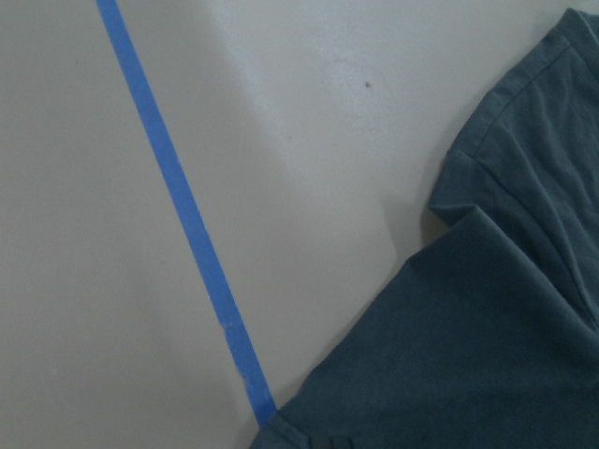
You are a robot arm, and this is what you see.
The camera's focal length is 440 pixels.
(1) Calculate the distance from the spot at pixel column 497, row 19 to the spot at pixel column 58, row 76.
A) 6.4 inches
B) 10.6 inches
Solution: B)
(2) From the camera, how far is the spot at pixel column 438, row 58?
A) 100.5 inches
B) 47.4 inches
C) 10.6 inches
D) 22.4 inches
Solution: C)
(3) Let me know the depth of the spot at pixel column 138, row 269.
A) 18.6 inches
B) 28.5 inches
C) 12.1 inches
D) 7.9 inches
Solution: D)
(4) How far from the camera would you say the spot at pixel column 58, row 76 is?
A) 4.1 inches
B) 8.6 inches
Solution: B)
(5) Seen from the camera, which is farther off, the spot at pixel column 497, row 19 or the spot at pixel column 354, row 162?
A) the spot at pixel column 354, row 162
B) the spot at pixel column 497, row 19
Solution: B)
